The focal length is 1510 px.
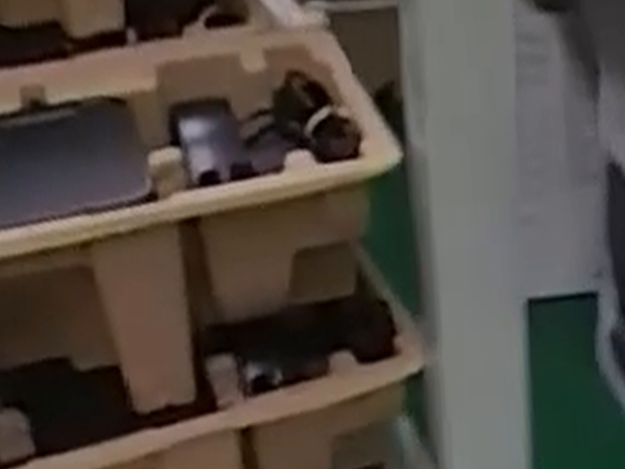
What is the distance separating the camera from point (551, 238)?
1.128 meters

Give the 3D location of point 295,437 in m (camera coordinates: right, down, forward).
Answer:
(-0.008, 0.093, 0.694)

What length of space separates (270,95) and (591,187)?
15.10 inches

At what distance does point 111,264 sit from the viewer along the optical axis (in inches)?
24.85

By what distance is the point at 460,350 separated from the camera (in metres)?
0.841

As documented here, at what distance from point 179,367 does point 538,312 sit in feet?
1.647

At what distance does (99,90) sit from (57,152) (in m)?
0.039

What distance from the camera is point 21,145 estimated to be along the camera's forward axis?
0.691 metres

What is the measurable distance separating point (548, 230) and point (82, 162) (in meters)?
0.511

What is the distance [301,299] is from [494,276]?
50.9cm

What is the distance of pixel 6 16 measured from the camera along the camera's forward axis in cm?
78.9

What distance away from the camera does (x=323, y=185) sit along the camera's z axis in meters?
0.629

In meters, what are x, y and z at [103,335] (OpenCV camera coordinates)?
(-0.089, 0.044, 0.667)

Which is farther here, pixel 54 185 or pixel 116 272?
pixel 54 185

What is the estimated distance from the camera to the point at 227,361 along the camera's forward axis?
698 mm

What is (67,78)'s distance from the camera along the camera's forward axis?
28.14 inches

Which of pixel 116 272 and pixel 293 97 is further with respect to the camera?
pixel 293 97

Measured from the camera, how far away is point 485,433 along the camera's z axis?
900 millimetres

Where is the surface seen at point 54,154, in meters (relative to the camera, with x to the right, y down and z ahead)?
(-0.113, -0.035, 0.692)

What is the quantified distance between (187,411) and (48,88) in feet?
0.528
